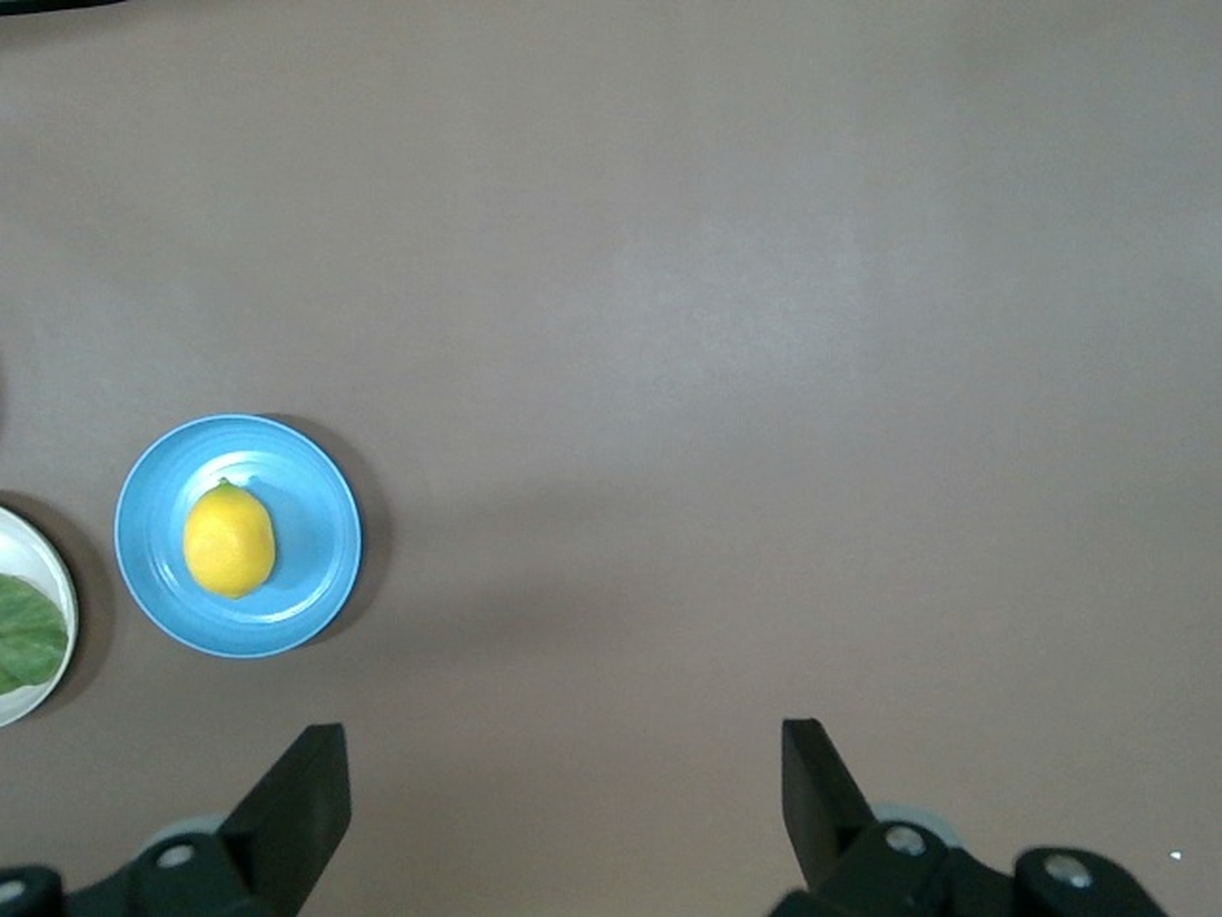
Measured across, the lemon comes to 0.079 metres.
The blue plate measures 0.198 metres across.
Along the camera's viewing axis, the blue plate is 0.600 metres out.
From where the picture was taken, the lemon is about 0.552 metres away.
